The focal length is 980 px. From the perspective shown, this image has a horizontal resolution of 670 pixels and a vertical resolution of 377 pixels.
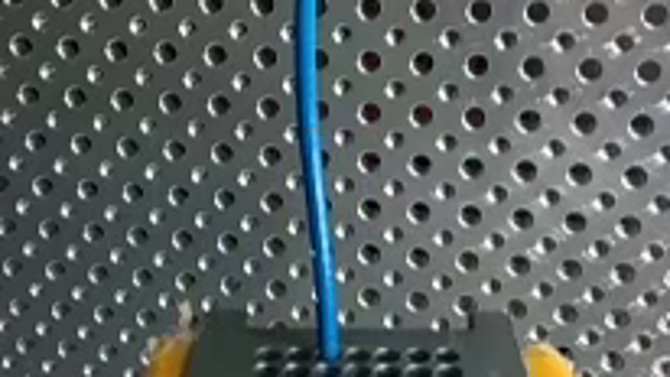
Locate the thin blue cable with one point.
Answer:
[317, 141]

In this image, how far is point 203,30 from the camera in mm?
377

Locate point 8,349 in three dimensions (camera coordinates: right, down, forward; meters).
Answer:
(-0.151, 0.075, 0.454)

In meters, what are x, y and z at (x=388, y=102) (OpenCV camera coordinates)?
(0.020, -0.033, 0.372)

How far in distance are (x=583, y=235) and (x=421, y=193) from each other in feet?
0.212

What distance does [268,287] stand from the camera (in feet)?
1.359

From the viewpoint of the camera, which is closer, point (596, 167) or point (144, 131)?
point (596, 167)

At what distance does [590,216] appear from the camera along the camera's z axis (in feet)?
1.224

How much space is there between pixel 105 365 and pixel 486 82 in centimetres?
21.8

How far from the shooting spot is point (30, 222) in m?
0.425

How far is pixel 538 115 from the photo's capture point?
0.364 m

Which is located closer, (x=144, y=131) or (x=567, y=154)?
(x=567, y=154)

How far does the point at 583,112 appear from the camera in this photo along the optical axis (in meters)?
0.360

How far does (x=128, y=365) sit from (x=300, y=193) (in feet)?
0.403

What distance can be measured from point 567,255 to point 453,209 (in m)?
0.048

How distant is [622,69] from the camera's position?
0.350 metres

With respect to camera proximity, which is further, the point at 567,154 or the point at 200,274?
the point at 200,274

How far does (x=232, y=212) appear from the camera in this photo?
404 mm
